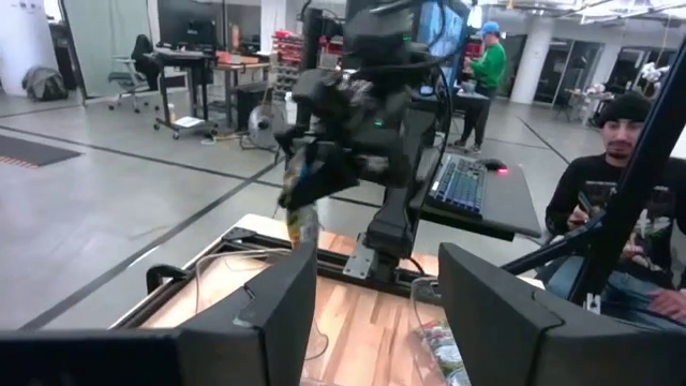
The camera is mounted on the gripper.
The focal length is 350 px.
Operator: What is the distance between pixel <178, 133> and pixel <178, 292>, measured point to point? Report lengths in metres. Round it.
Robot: Close to 3.9 meters.
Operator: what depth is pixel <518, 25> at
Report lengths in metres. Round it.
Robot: About 4.7 meters.
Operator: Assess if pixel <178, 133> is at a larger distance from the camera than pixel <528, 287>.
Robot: Yes
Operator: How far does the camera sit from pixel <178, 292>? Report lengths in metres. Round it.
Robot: It's roughly 0.7 meters from the lens.
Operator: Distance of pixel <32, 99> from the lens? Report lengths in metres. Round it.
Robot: It's roughly 4.7 meters from the lens.
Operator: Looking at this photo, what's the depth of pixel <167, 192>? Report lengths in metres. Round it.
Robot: That's 2.8 meters.
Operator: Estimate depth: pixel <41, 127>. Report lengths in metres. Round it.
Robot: About 3.9 meters from the camera.
